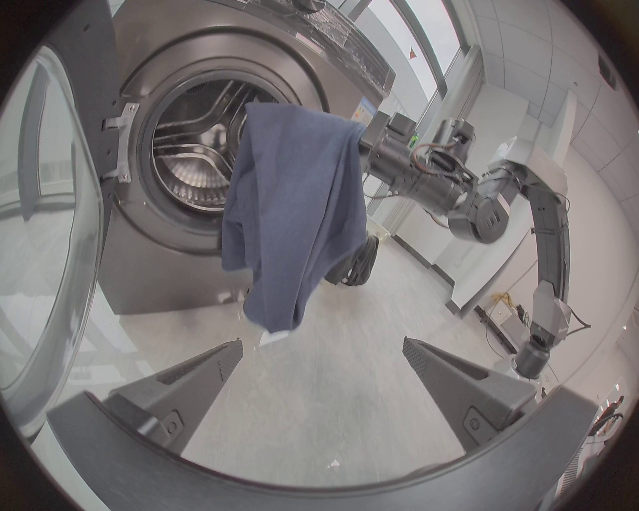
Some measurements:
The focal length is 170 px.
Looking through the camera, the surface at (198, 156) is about 43.3cm away.
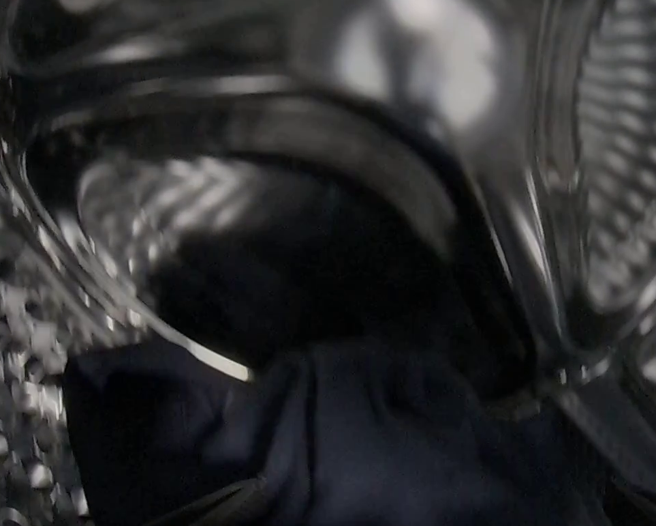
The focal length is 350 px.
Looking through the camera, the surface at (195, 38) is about 15.0cm away.
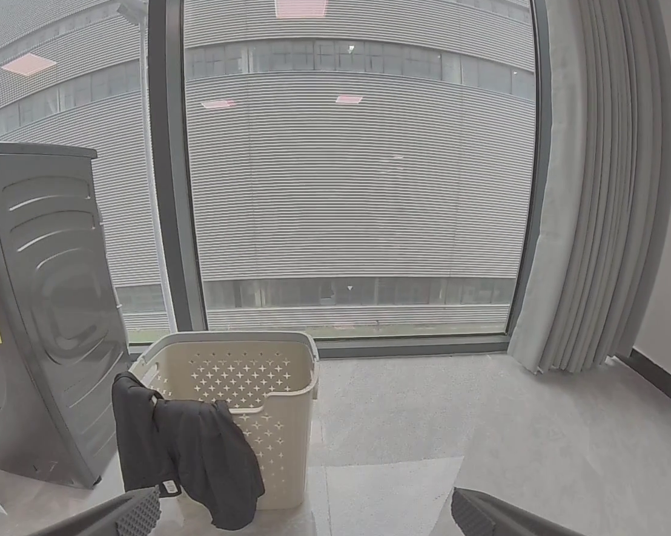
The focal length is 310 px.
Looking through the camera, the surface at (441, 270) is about 134.5cm away.
